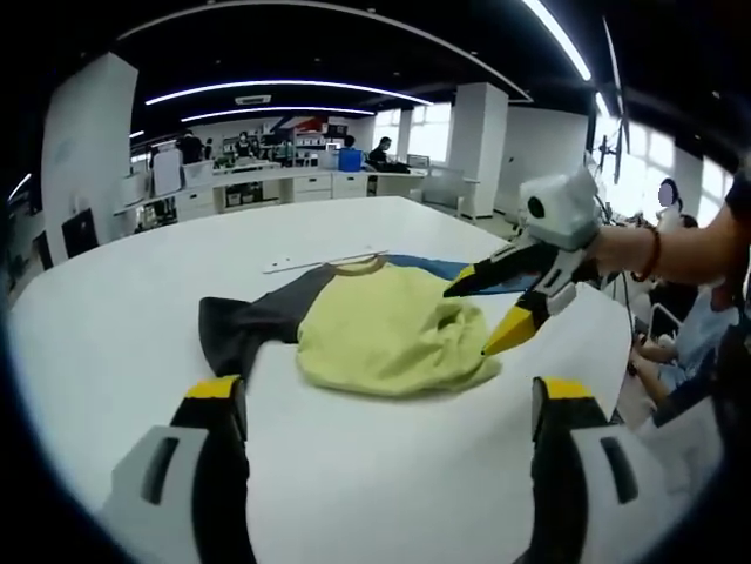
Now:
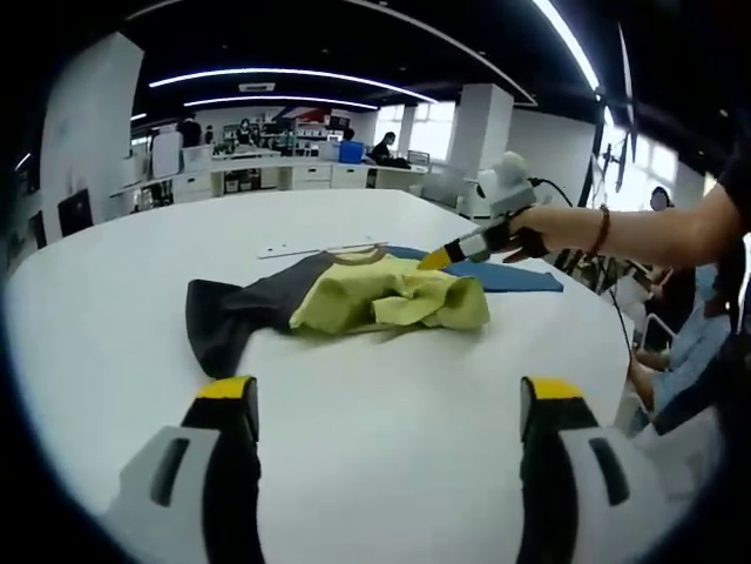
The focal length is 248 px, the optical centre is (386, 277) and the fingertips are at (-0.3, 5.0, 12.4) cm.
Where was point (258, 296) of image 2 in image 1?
[265, 311]
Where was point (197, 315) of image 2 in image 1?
[210, 330]
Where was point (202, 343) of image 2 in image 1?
[216, 356]
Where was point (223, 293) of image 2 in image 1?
[232, 308]
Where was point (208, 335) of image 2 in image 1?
[219, 349]
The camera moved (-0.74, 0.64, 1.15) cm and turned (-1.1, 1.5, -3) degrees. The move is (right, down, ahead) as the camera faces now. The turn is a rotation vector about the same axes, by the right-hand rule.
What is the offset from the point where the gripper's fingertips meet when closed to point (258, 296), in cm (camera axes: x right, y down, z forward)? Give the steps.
In image 1: (265, 311)
Lens distortion: small
Corrected for the turn = (265, 311) rotated by (1.1, -1.5, 3) degrees = (256, 300)
Disparity in y = 300 - 296 = 4 px, too small to triangulate
Depth by eye ≈ 30.7 cm
Right of the camera ≈ -17.6 cm
Down from the camera ≈ 2.7 cm
From the fingertips = (right, down, depth) - fingertips = (-17.6, 2.7, 30.7) - (-0.3, 5.0, 12.4) = (-17.3, -2.3, 18.3) cm
Between the fingers? no
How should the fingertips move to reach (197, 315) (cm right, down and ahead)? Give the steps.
In image 1: (210, 330)
Lens distortion: too large to triangulate
Depth by eye ≈ 22.8 cm
Right of the camera ≈ -22.4 cm
Down from the camera ≈ 4.5 cm
From the fingertips = (right, down, depth) - fingertips = (-22.4, 4.5, 22.8) - (-0.3, 5.0, 12.4) = (-22.1, -0.5, 10.4) cm
Between the fingers? no
